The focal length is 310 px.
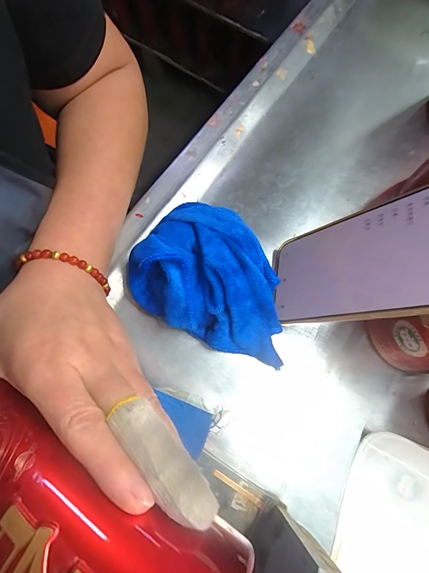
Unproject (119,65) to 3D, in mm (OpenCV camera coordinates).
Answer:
(-85, -196, 276)

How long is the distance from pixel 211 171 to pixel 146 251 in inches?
5.31

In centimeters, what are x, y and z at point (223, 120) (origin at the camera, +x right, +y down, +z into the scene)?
(1.0, -17.7, 33.0)

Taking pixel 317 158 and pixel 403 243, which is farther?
pixel 317 158

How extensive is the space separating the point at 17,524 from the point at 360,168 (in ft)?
1.231

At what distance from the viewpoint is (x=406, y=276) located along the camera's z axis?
214mm

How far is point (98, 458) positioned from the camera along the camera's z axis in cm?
13.4

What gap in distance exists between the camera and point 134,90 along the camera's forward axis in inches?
11.49

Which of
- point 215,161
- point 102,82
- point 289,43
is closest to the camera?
point 102,82

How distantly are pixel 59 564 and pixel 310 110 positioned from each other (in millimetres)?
402

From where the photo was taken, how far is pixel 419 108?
0.363 meters

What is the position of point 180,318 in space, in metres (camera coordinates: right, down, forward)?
(-0.026, 0.025, 0.240)

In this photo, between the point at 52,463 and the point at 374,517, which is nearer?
the point at 52,463

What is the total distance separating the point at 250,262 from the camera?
25.1 cm

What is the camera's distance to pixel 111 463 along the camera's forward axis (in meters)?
0.133

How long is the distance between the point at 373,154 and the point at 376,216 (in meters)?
0.167

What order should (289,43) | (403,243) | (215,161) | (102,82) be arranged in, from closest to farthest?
(403,243) < (102,82) < (215,161) < (289,43)

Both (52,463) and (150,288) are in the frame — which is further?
(150,288)

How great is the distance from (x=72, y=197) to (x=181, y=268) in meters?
0.100

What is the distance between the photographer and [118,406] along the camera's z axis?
0.149 m

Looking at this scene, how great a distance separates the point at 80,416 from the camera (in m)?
0.144

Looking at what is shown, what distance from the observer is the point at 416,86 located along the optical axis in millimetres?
385

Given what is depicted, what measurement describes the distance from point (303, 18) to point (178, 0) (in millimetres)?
744
